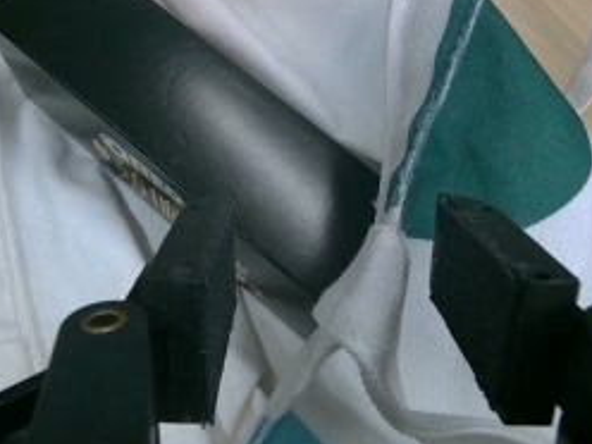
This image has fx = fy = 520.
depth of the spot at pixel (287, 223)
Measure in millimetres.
162 millimetres
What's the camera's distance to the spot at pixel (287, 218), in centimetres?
16.3 centimetres
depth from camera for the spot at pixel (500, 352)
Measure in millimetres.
77 millimetres
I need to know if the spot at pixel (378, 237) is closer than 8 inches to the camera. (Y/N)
Y
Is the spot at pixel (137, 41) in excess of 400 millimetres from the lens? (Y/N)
N
